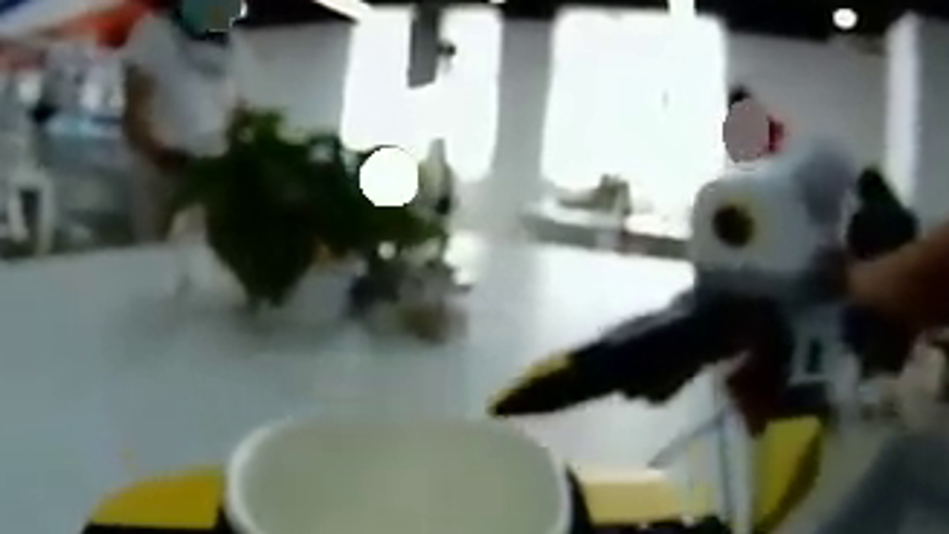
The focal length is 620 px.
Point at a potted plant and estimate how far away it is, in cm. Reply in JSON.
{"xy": [280, 198], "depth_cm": 74.8}
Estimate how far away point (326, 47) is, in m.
6.044
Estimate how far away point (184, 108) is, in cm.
151.6
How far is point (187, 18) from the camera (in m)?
1.533
